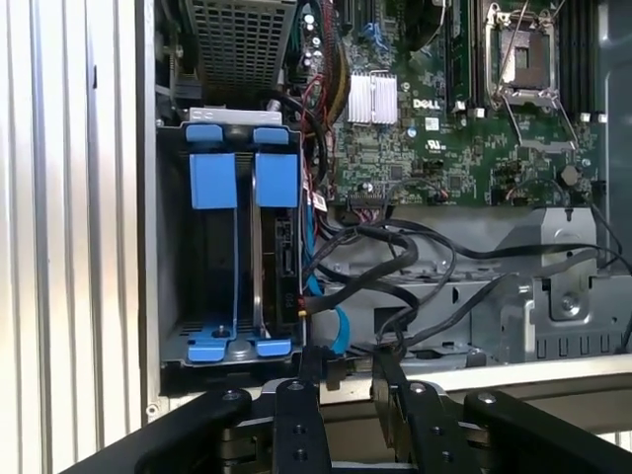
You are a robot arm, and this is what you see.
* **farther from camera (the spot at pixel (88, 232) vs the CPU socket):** The CPU socket.
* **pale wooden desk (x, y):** Pale wooden desk not visible.
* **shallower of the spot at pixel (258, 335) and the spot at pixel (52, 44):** The spot at pixel (258, 335).
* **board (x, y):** (443, 127)
